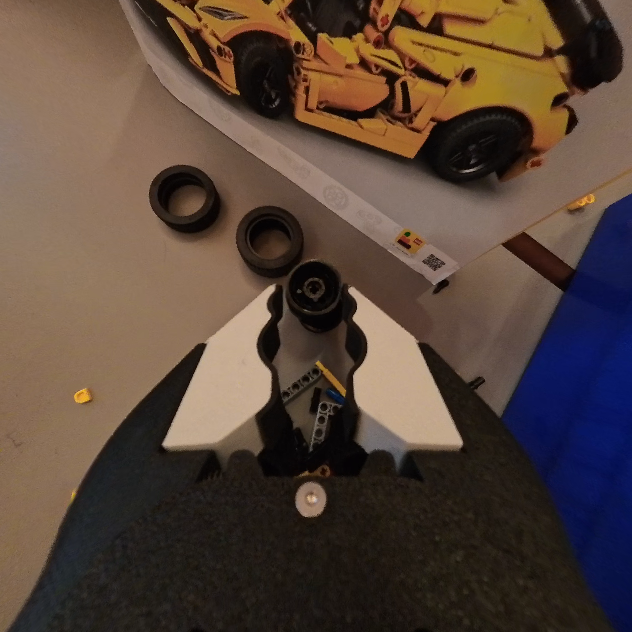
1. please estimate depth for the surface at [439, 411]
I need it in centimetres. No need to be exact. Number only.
7
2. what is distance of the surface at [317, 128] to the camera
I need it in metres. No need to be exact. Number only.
0.15
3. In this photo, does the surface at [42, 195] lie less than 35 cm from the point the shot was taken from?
yes
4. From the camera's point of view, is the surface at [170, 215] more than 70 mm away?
yes
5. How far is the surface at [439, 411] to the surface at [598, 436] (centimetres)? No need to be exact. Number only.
12
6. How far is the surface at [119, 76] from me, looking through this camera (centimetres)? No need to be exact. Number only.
19
